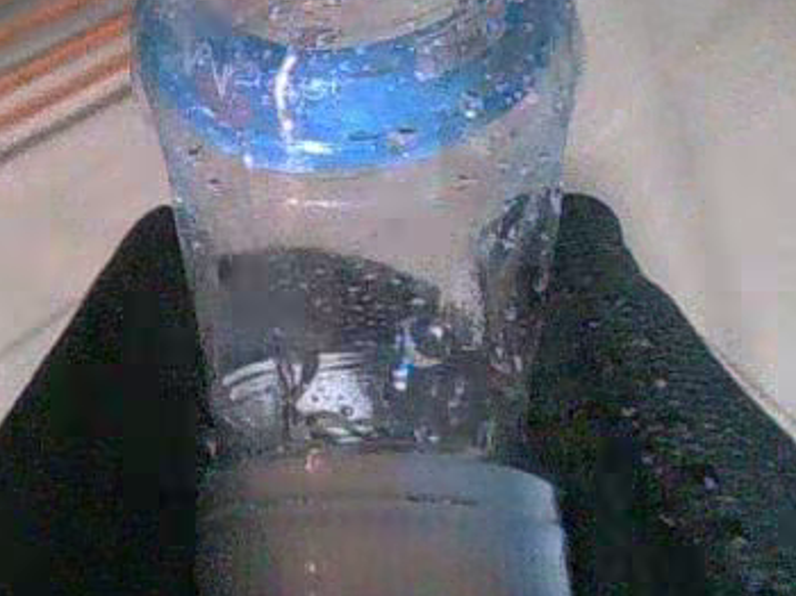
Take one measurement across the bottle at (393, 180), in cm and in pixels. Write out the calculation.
Real span ≈ 3.3 cm
Endpoints: (169, 181), (561, 180)
Apparent span = √((561 − 169)² + (181 − 180)²) = 392 px
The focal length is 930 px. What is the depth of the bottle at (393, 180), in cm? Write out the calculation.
Depth = focal length × real span ÷ apparent span = 930 × 3.3 ÷ 392 = 7.8 cm
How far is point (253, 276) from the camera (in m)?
0.074
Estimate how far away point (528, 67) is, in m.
0.074
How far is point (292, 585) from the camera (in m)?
0.063
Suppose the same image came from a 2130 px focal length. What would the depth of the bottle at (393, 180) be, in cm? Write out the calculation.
Depth = focal length × real span ÷ apparent span = 2130 × 3.3 ÷ 392 = 17.9 cm
